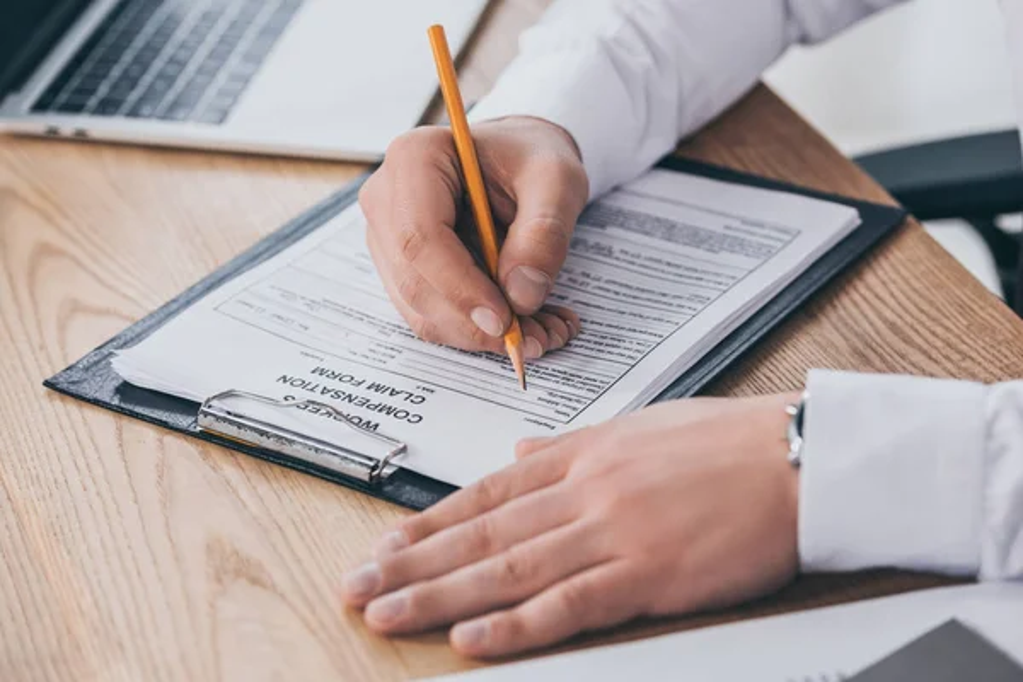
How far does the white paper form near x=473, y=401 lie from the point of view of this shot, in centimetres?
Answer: Roughly 80.5 centimetres
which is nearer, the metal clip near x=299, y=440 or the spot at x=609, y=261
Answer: The metal clip near x=299, y=440
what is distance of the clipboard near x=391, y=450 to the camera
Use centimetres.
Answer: Roughly 77.1 centimetres
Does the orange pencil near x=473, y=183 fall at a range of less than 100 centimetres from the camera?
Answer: Yes
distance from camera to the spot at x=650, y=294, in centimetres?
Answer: Roughly 86.6 centimetres
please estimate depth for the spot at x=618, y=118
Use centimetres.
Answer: Roughly 97.5 centimetres
